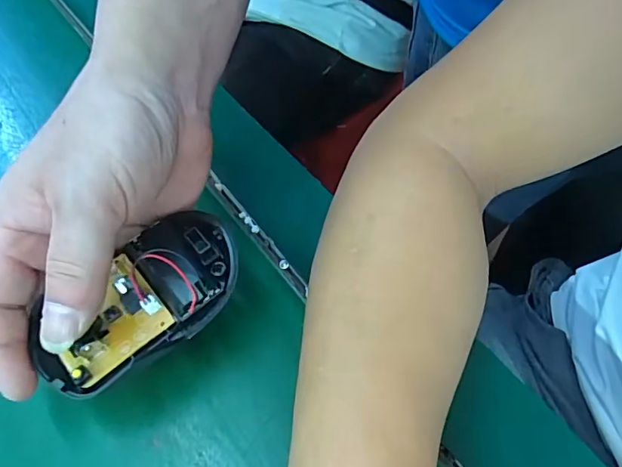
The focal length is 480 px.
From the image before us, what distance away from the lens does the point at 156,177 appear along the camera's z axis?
0.19 meters

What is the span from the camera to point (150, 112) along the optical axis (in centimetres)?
19.4

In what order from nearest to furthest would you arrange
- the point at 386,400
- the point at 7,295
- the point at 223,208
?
the point at 386,400 < the point at 7,295 < the point at 223,208

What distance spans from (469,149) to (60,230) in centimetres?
17.3

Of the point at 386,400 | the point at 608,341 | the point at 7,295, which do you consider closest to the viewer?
the point at 386,400

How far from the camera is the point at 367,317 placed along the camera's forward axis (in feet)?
0.63

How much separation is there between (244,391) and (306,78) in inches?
19.78

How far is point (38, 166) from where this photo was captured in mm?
186

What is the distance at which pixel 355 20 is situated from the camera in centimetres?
63.7

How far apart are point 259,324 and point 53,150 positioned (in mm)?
128

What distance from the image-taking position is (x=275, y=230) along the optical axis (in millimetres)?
290

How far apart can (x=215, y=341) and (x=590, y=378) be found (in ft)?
0.94

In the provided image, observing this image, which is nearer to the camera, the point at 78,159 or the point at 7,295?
the point at 78,159

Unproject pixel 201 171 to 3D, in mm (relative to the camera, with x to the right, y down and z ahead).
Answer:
(-54, -30, 236)

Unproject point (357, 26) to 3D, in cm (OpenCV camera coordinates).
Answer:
(6.2, -27.7, 63.7)

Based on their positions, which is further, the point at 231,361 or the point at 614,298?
the point at 614,298

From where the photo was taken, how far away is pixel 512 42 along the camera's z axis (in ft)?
0.68

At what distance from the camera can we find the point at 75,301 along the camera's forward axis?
0.600ft

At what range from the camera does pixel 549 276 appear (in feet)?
1.52

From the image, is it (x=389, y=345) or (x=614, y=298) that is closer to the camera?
(x=389, y=345)

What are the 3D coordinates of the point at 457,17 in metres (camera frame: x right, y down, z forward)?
(0.106, -0.156, 0.343)

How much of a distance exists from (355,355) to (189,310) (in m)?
0.07

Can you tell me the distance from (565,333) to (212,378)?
305 millimetres
